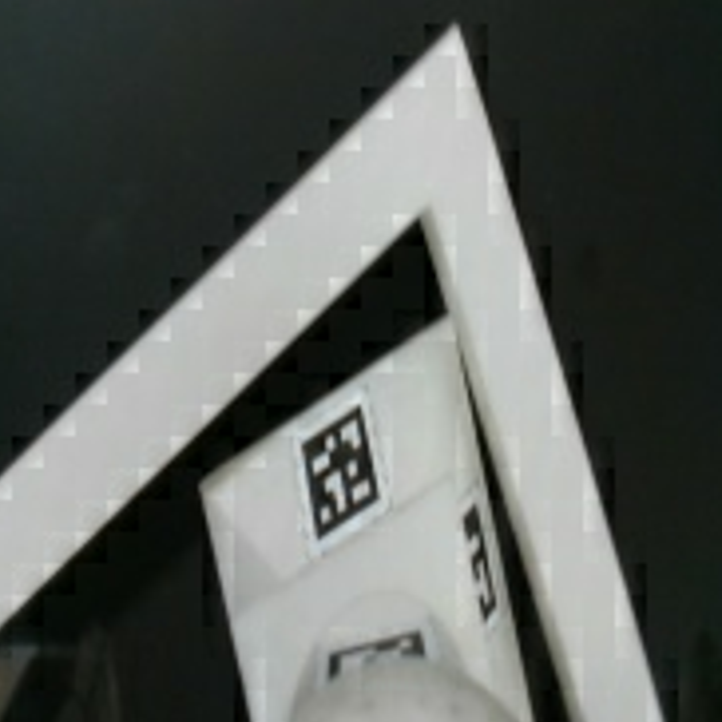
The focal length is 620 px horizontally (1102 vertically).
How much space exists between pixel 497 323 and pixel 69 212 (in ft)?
0.443

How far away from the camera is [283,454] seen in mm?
186

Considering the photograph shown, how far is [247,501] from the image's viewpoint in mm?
187

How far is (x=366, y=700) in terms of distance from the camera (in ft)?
0.287

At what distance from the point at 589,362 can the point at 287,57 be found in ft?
0.370

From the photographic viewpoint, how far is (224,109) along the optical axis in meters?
0.201

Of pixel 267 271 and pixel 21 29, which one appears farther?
pixel 21 29

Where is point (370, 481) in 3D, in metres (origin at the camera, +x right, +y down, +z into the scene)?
(0.003, 0.020, 0.187)

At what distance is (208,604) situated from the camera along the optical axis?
0.206 m

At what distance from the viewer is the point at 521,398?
0.577 ft

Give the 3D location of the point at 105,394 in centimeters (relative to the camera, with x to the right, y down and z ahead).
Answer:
(-7.0, 0.5, 17.3)

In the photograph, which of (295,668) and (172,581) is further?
(172,581)

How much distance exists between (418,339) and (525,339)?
1.33 inches

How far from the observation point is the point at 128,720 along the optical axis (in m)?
0.207

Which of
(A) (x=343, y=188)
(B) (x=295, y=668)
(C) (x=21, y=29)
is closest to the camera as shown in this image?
(B) (x=295, y=668)

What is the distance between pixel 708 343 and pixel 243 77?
0.522 ft

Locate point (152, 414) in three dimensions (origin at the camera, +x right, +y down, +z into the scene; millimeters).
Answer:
(-57, 8, 174)

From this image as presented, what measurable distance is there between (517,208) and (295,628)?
0.357ft

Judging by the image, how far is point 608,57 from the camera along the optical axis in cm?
20.2

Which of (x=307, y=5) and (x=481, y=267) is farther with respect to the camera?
(x=307, y=5)

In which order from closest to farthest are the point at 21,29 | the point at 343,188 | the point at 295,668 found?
the point at 295,668 → the point at 343,188 → the point at 21,29

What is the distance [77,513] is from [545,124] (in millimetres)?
156

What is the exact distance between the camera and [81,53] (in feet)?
0.653
